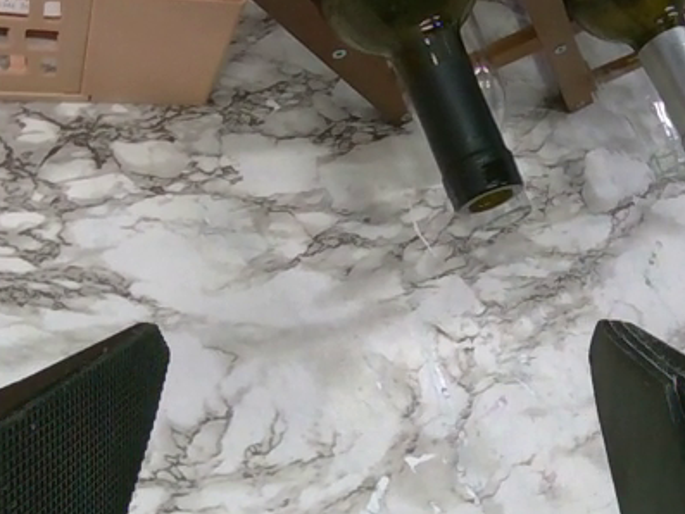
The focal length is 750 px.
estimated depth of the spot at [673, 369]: 4.3 inches
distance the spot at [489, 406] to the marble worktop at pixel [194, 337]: 6.7 inches
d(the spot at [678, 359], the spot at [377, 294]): 12.5 inches
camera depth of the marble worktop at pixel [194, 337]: 15.0 inches
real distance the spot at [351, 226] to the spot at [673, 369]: 13.3 inches
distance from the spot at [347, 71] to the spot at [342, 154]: 2.8 inches
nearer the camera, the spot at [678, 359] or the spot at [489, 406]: The spot at [678, 359]
